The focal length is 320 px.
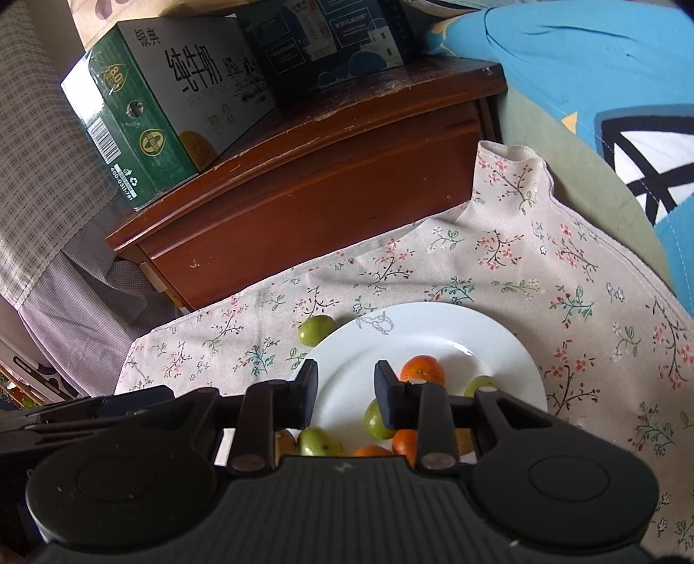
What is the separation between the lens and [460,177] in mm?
316

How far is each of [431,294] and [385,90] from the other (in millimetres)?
191

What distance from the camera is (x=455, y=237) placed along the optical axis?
1.031ft

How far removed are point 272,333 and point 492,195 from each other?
268 mm

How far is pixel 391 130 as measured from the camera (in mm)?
280

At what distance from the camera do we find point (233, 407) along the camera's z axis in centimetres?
8.8

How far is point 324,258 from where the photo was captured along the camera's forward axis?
37.8 centimetres

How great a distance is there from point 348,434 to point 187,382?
8.64 inches

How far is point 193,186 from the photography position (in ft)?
0.958

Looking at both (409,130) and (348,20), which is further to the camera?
(348,20)

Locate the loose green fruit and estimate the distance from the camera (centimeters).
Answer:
(316,329), 29.7 centimeters

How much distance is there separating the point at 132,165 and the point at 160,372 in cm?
26.2

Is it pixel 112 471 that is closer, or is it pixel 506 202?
pixel 112 471

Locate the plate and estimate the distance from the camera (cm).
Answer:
[477,329], 23.3 cm

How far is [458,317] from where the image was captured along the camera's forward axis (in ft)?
0.810

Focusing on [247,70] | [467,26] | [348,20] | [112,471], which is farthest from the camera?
[247,70]

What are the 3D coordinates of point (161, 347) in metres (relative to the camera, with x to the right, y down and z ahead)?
(-0.259, 0.080, 0.405)

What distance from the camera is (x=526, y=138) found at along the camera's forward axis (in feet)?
0.771

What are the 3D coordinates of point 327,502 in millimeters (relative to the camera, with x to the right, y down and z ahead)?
(-3, 36, 46)
